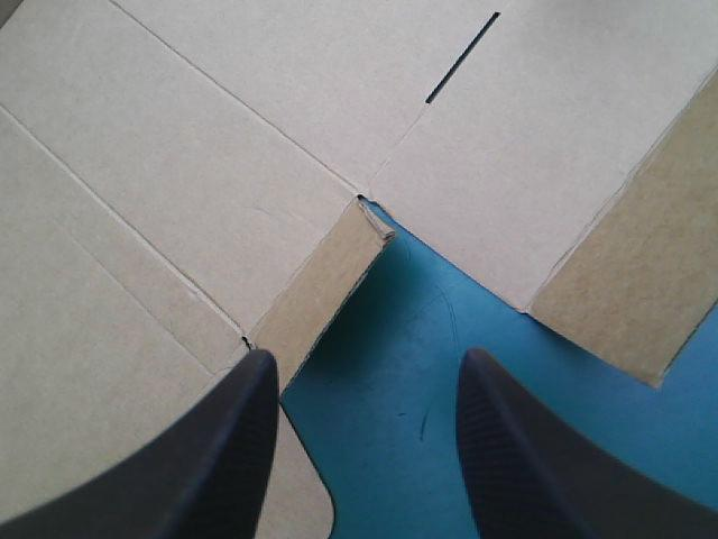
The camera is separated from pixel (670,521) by 2.4 inches.
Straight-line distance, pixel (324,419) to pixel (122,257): 6.0 inches.
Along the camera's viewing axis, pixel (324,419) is 11.1 inches out.
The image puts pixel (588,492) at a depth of 2.7 inches.
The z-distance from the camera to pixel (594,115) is 10.7 inches.
